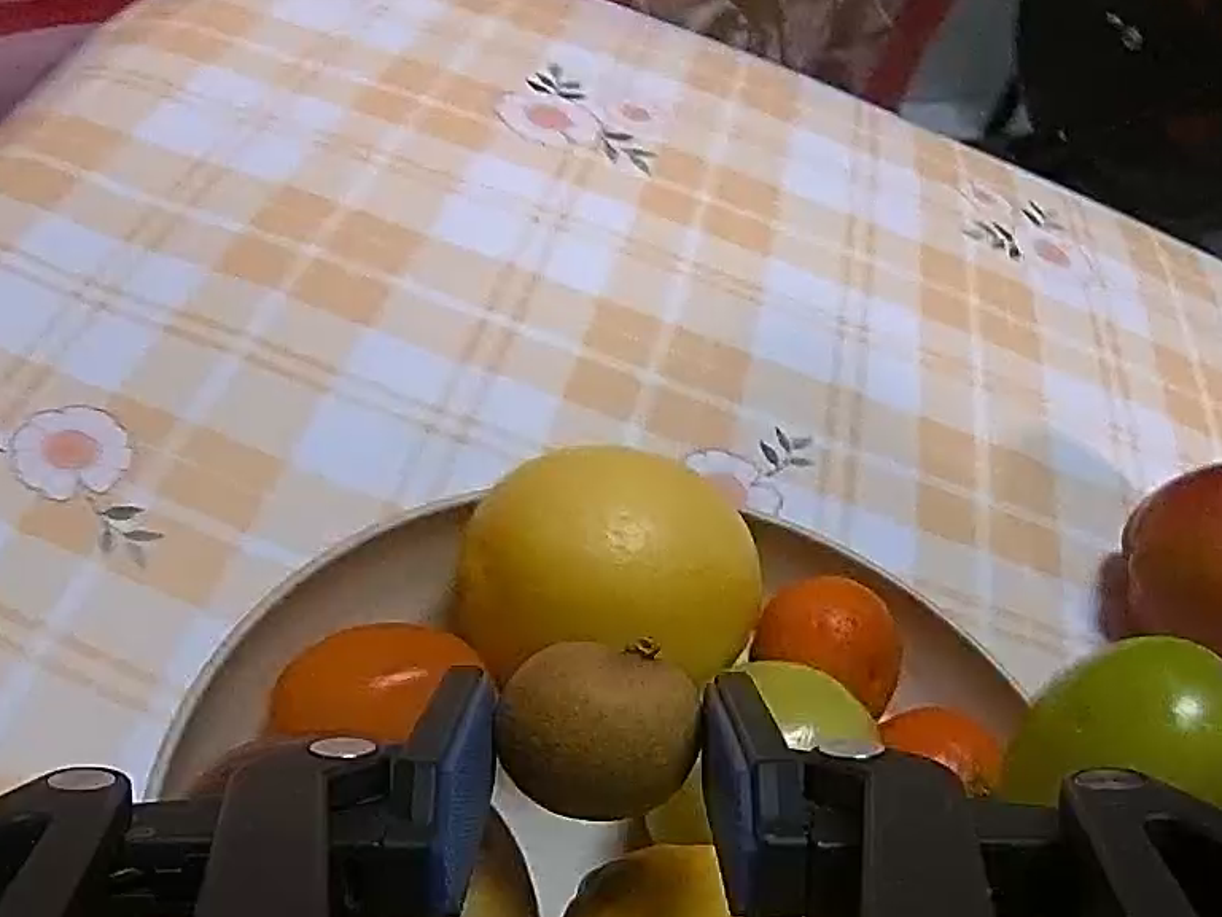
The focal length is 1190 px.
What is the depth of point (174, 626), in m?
0.240
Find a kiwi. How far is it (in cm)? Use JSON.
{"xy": [595, 728], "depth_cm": 14.3}
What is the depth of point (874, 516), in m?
0.322
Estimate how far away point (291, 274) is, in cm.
32.8
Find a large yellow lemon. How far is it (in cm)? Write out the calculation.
Position in the image: (595, 542)
Edge pixels: (457, 565), (757, 563)
Apparent size = √((757 − 457)² + (565 − 563)²) = 300 px
Real size ≈ 6.0 cm
Distance = focal length × real size / apparent size = 1190 × 6.0 / 300 = 23.8 cm
